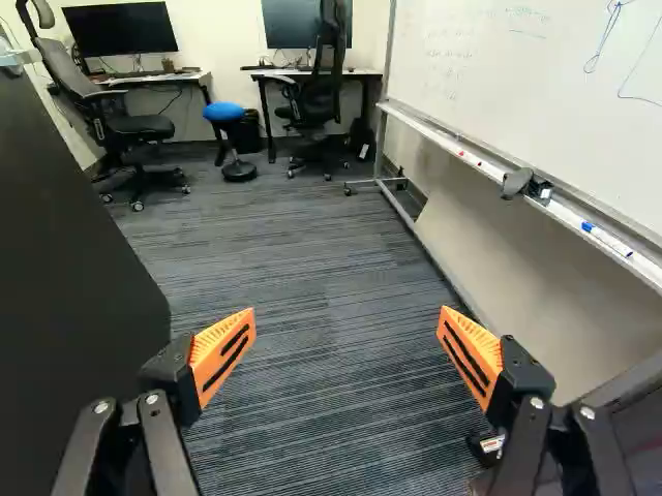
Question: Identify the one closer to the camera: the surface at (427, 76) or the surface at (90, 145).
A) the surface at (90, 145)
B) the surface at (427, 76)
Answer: B) the surface at (427, 76)

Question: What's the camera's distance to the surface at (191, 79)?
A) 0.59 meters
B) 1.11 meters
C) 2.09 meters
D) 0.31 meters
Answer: C) 2.09 meters

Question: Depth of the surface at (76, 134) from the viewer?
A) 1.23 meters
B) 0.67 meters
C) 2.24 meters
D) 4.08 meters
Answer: C) 2.24 meters

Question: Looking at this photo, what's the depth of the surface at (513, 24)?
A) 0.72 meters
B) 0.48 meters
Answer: A) 0.72 meters

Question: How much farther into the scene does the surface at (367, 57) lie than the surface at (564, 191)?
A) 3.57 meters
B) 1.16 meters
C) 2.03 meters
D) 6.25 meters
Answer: C) 2.03 meters

